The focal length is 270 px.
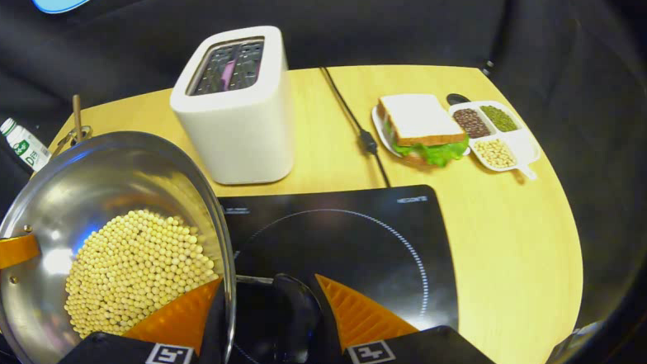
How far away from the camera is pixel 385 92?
1.559ft

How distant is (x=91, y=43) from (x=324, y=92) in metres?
0.631

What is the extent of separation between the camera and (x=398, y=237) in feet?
0.864

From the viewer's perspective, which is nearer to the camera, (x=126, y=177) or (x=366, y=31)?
(x=126, y=177)

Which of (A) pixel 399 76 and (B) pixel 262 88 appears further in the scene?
(A) pixel 399 76

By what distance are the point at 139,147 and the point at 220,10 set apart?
53.3cm

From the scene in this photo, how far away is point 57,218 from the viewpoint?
0.540 ft

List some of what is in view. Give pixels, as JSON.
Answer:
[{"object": "black cord", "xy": [351, 116]}]

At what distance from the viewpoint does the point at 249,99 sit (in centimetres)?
23.9

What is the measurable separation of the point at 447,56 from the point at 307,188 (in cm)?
69.3

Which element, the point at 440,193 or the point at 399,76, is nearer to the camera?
the point at 440,193

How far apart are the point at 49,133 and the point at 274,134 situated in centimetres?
81.3

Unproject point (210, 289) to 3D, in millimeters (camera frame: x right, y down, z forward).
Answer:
(-56, 66, 121)

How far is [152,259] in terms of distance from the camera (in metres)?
0.177

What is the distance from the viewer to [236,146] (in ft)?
0.953

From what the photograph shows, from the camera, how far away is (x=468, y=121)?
40.4 cm

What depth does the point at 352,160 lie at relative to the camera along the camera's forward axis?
0.386m

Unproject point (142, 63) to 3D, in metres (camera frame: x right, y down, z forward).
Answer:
(-0.468, -0.359, 0.527)
